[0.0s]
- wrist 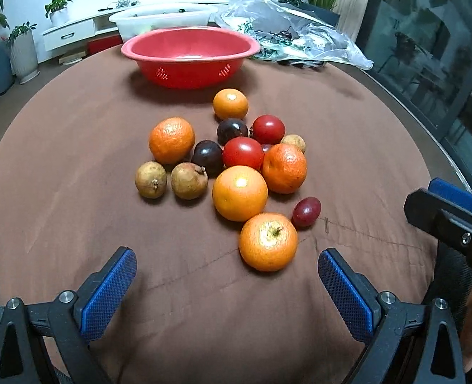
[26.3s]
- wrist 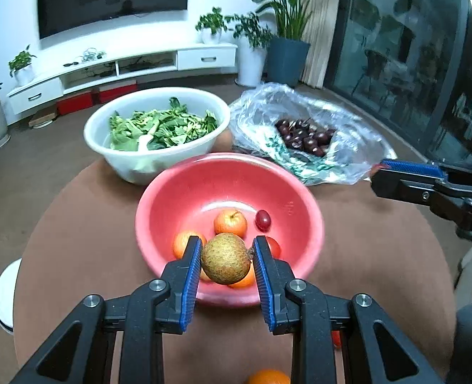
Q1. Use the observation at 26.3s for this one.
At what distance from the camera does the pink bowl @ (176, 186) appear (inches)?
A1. 10.5 inches.

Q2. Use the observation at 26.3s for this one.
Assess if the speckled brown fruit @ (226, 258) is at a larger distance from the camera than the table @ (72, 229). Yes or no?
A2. No.

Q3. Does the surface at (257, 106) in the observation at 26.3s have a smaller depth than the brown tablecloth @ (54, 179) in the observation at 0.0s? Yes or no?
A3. No.

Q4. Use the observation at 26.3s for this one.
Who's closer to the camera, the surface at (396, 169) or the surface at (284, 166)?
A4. The surface at (396, 169).

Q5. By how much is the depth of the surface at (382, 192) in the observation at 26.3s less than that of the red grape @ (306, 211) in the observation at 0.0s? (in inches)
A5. 1.3 inches.

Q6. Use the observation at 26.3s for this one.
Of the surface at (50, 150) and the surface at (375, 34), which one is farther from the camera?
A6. The surface at (375, 34).

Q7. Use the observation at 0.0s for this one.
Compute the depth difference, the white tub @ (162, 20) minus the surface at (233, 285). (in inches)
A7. 5.8 inches.

